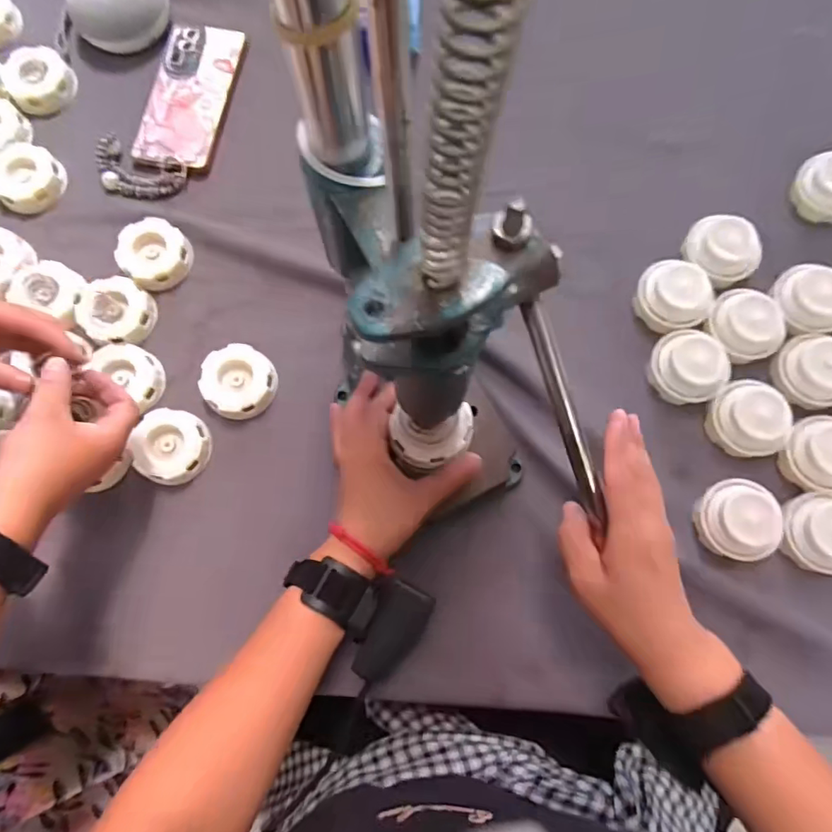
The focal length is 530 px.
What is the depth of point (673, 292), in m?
0.45
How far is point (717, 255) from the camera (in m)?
0.46
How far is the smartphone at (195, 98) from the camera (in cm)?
52.5
